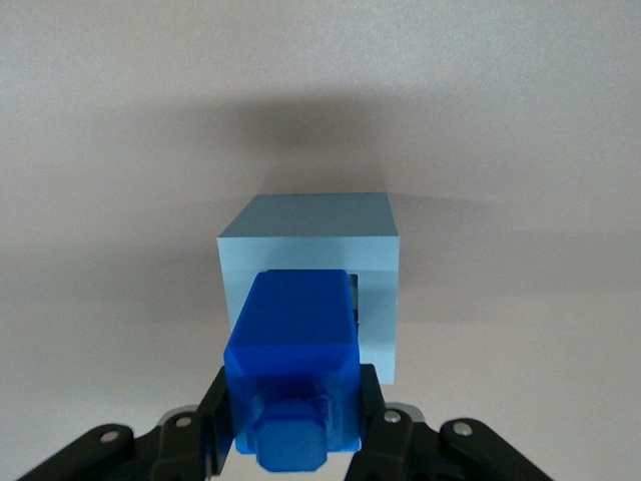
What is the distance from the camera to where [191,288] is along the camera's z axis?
0.966 feet

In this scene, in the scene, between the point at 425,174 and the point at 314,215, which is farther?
the point at 425,174

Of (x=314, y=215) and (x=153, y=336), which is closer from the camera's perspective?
(x=314, y=215)

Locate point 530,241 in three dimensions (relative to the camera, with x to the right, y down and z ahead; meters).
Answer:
(0.138, 0.000, 0.259)

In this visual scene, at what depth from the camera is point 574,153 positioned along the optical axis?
23.6cm

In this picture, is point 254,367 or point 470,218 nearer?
point 254,367

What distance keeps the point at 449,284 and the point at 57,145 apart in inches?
11.32

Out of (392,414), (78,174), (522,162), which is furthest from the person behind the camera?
(78,174)

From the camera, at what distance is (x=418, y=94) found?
0.230m

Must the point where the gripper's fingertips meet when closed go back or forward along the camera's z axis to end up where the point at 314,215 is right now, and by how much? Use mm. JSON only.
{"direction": "forward", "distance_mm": 60}

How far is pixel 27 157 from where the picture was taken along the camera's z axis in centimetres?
26.5

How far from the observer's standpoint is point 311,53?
226 millimetres

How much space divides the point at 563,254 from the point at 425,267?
9.3cm

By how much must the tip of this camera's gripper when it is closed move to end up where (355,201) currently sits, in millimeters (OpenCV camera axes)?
(28, -77, 82)

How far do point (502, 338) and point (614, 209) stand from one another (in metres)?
0.116

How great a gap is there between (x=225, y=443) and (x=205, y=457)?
20 millimetres

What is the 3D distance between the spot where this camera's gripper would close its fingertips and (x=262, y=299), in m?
0.034

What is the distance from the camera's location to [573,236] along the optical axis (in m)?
0.256

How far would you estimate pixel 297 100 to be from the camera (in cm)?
23.7

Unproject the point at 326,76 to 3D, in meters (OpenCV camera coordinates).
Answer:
(0.001, -0.099, 0.230)

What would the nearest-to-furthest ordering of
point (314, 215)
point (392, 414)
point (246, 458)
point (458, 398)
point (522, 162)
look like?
point (392, 414) < point (314, 215) < point (522, 162) < point (458, 398) < point (246, 458)

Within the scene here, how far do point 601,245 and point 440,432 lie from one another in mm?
222

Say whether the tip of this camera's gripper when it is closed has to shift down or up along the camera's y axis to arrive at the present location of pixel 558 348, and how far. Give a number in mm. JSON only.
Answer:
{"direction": "down", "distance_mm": 28}

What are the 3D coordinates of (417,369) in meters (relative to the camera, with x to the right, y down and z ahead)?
(0.073, 0.102, 0.306)

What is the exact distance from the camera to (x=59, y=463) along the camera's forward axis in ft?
0.298

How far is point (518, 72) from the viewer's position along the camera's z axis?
22.1 cm

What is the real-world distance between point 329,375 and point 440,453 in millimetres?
42
